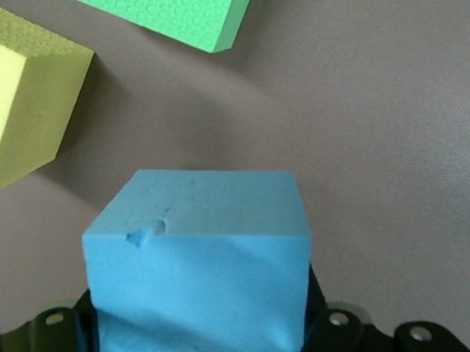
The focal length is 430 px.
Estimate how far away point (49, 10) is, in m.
0.21
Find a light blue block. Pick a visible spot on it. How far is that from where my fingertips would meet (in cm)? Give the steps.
Where the fingertips would meet: at (209, 292), depth: about 16.4 cm
Light blue block: at (196, 255), depth: about 11.1 cm
Ahead = object depth - fingertip depth = 11.1 - 16.4 = -5.3 cm
Right of the fingertips: about 0.0 cm
Down from the fingertips: about -3.0 cm
Total distance = sqrt(ahead^2 + right^2 + down^2) = sqrt((-5.3)^2 + 0.0^2 + (-3.0)^2) = 6.1 cm
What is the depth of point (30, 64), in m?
0.16
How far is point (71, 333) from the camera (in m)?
0.11
